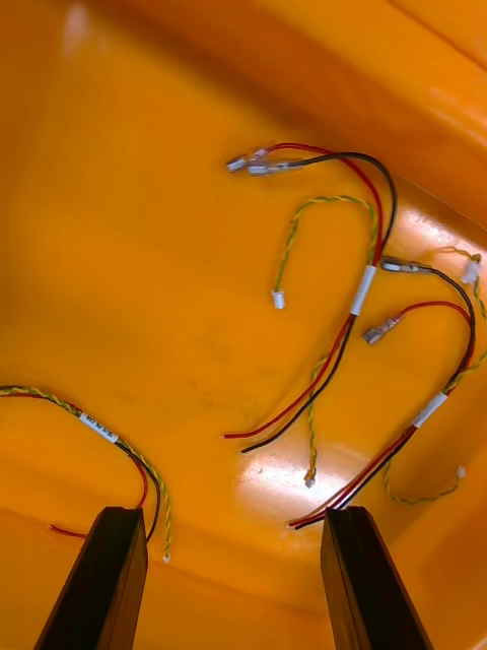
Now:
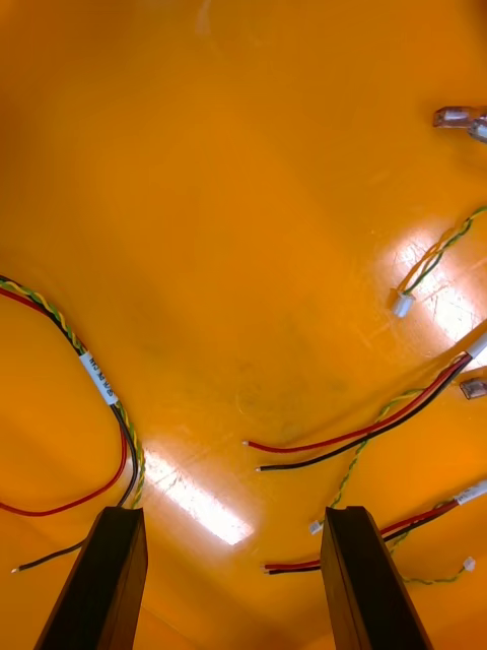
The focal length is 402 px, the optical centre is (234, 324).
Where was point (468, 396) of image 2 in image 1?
[368, 343]
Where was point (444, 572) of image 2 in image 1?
[443, 484]
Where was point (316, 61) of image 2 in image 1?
[129, 172]
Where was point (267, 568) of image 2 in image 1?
[292, 525]
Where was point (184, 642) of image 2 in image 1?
[260, 601]
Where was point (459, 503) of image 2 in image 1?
[416, 427]
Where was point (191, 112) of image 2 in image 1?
[69, 238]
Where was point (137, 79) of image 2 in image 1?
[28, 235]
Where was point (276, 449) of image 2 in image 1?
[247, 433]
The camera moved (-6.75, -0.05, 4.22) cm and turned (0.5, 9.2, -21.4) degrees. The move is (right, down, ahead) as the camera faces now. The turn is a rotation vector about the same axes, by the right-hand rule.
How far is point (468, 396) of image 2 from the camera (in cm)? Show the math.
Same point in image 1: (368, 343)
Lens distortion: small
Without the rotation = (368, 343) rotated by (-0.5, -9.2, 21.4) degrees = (285, 380)
Disparity in x = 285 - 468 = -183 px
Pixels from centre = 285 - 234 = 51 px
Depth = (focal length × move right - pixels from centre × move ahead) / disparity = (402 × (-6.75) - 51 × 4.22) / (-183) = (-2713.5 - 215.22) / (-183) = -2928.72 / (-183) = 16.0 cm
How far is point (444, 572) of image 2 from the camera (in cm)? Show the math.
Same point in image 1: (443, 484)
Lens distortion: small
Without the rotation = (443, 484) rotated by (-0.5, -9.2, 21.4) degrees = (301, 530)
Disparity in x = 301 - 444 = -143 px
Pixels from centre = 301 - 234 = 67 px
Depth = (focal length × move right - pixels from centre × move ahead) / disparity = (402 × (-6.75) - 67 × 4.22) / (-143) = (-2713.5 - 282.74) / (-143) = -2996.24 / (-143) = 21.0 cm
